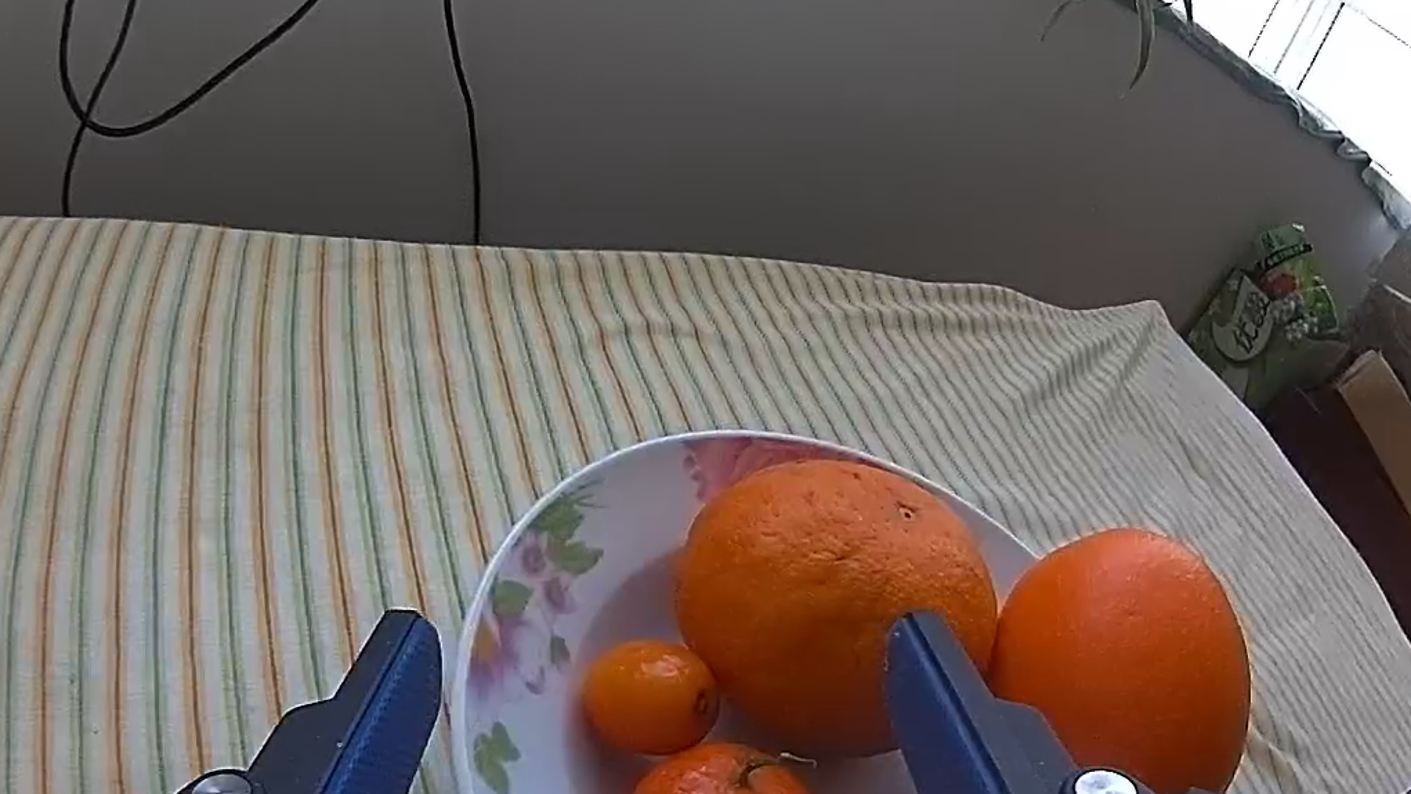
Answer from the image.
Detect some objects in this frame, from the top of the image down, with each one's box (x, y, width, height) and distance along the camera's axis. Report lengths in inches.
green snack bag: [1186, 225, 161, 184]; 27.8 in
orange fruit: [674, 459, 322, 298]; 6.3 in
orange fruit: [580, 639, 139, 116]; 6.3 in

